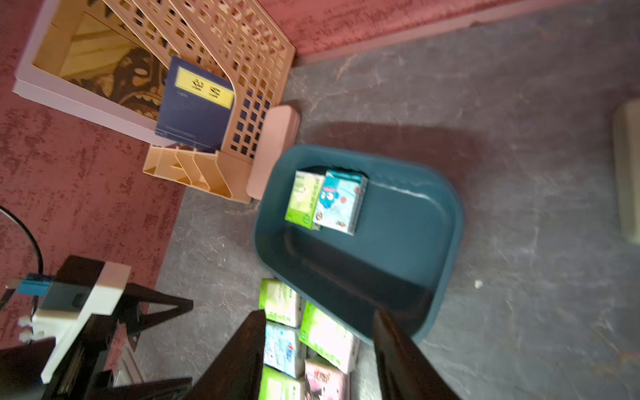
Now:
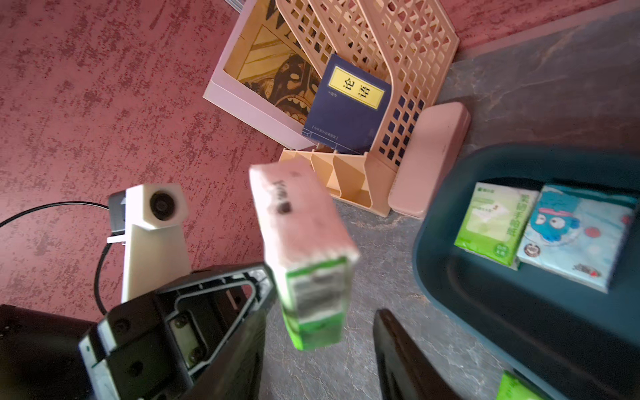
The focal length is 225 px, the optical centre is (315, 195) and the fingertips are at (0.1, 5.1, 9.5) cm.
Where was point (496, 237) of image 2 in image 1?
[304, 210]
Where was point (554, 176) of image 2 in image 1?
[333, 164]
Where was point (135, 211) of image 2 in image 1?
out of view
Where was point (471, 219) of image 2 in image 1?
[293, 199]
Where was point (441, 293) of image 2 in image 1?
[274, 257]
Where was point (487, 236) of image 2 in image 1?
[300, 210]
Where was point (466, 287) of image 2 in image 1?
[297, 249]
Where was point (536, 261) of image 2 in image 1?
[321, 223]
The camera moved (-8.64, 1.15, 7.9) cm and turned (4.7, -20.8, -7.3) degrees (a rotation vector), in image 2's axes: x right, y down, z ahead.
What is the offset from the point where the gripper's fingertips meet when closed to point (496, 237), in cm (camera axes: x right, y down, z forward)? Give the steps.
Match in image 1: (304, 210)
Lens distortion: small
With the camera's turn undone = (304, 210) rotated by (-4.7, 20.8, 7.3) degrees = (385, 234)
Disparity in x = 385 − 496 = -111 px
Pixels from centre = 385 − 315 = 70 px
Depth = (focal length × move right − pixels from centre × move ahead) / disparity = (225 × (-8.64) − 70 × 7.9) / (-111) = (-1944 − 553) / (-111) = -2497 / (-111) = 22.5 cm
Right of the camera ≈ 18.2 cm
Down from the camera ≈ 3.9 cm
Offset = (right, down, depth) − fingertips = (18.2, 3.9, 22.5) − (0.1, 5.1, 9.5) = (18.1, -1.2, 13.0) cm
Between the fingers? no
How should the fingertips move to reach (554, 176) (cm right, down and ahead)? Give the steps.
Match in image 1: (333, 164)
Lens distortion: small
With the camera's turn undone = (333, 164) rotated by (-4.7, 20.8, 7.3) degrees = (424, 189)
Disparity in x = 424 − 554 = -130 px
Pixels from centre = 424 − 315 = 109 px
Depth = (focal length × move right − pixels from centre × move ahead) / disparity = (225 × (-8.64) − 109 × 7.9) / (-130) = (-1944 − 861.1) / (-130) = -2805.1 / (-130) = 21.6 cm
Right of the camera = (x − centre x) × depth / focal length = (554 − 315) × 21.6 / 225 = 22.9 cm
Down from the camera = (y − centre y) × depth / focal length = (176 − 195) × 21.6 / 225 = -1.8 cm
Offset = (right, down, depth) − fingertips = (22.9, -1.8, 21.6) − (0.1, 5.1, 9.5) = (22.8, -6.9, 12.1) cm
Between the fingers? no
